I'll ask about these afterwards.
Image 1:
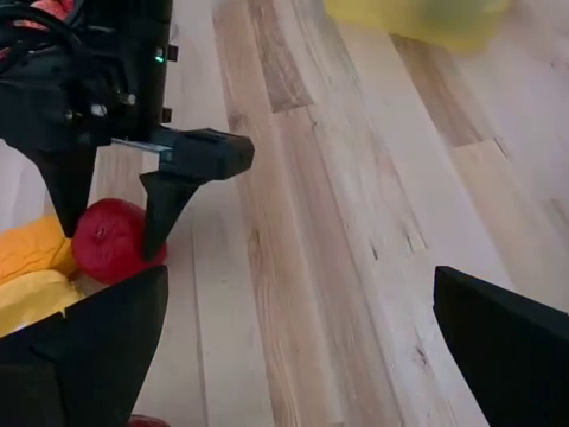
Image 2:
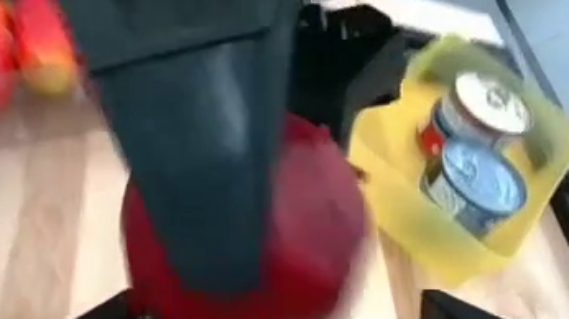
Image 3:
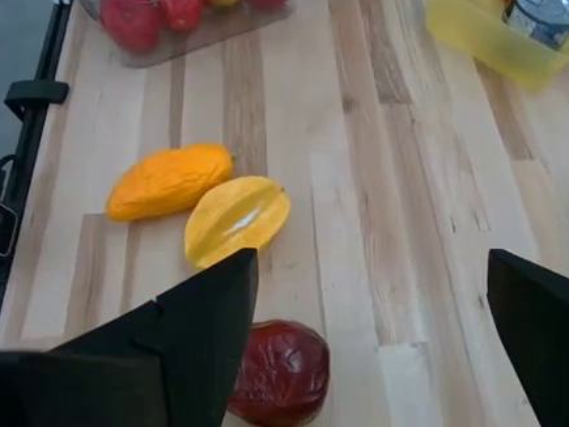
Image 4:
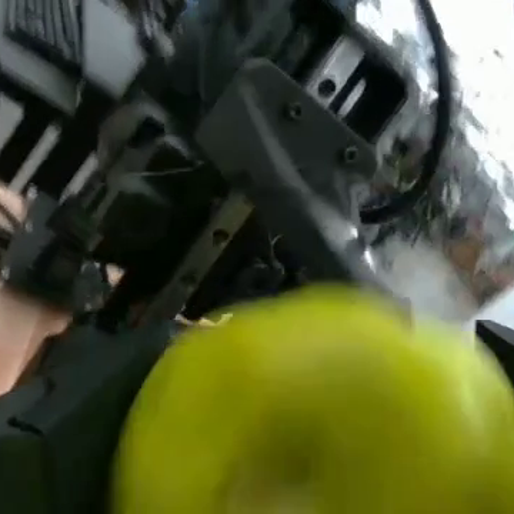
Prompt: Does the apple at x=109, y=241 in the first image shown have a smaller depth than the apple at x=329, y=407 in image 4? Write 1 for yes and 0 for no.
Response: 0

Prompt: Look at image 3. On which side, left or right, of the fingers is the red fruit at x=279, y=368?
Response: Left

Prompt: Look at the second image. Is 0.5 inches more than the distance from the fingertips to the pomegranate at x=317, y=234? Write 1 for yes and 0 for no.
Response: 0

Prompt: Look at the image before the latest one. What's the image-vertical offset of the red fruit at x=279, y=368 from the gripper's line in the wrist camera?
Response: 6.3 inches down

